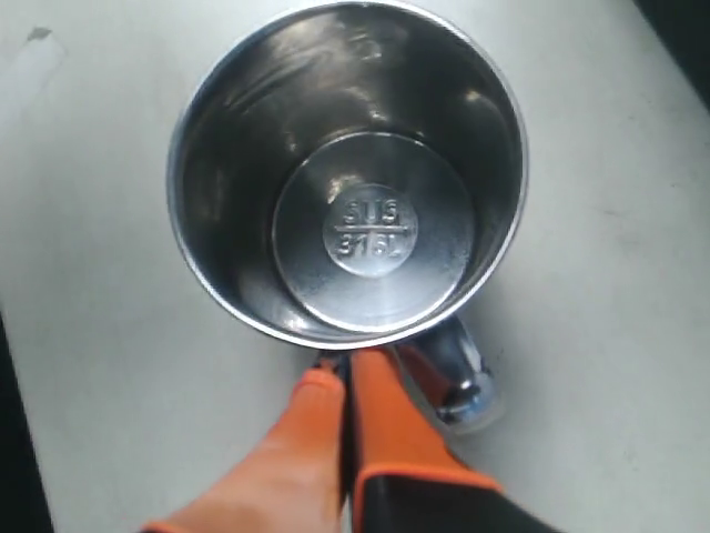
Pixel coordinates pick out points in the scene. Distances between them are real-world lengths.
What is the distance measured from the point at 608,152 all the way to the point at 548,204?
29 millimetres

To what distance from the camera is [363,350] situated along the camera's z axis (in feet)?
0.366

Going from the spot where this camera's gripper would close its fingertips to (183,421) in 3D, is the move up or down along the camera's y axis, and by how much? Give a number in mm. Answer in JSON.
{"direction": "down", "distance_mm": 33}

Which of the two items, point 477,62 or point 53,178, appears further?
point 53,178

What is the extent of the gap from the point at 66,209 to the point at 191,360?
0.081 meters

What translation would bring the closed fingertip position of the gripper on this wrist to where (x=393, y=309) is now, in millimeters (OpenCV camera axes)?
(14, -10, 61)

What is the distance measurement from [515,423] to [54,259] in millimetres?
183

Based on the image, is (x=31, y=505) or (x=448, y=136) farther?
(x=31, y=505)

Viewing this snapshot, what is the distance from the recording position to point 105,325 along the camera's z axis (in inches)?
8.23

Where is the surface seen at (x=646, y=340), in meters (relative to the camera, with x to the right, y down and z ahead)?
(0.099, 0.033, 0.186)

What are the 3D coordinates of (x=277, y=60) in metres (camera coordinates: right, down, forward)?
(-0.020, -0.048, 0.143)

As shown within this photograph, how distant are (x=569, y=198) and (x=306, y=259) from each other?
0.317 ft

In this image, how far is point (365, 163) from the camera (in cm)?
18.7

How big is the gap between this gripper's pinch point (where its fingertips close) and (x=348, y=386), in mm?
25

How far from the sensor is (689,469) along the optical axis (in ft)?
0.584

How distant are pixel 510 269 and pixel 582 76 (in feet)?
0.255

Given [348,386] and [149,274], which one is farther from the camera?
[149,274]

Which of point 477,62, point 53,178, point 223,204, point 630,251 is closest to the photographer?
point 477,62

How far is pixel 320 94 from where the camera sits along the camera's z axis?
0.533 ft

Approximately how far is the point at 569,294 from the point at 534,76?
0.083 m

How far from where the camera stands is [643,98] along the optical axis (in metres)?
0.201

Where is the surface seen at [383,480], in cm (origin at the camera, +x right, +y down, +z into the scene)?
(0.4, 3.0, 6.9)

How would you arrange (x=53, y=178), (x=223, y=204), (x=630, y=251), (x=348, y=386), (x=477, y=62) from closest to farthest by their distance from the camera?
(x=348, y=386)
(x=477, y=62)
(x=223, y=204)
(x=630, y=251)
(x=53, y=178)

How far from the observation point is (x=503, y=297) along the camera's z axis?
0.194m

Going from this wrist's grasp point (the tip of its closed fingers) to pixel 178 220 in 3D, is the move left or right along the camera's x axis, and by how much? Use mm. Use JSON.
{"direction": "left", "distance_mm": 41}

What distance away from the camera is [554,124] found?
203 millimetres

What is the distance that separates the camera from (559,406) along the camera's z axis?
185 mm
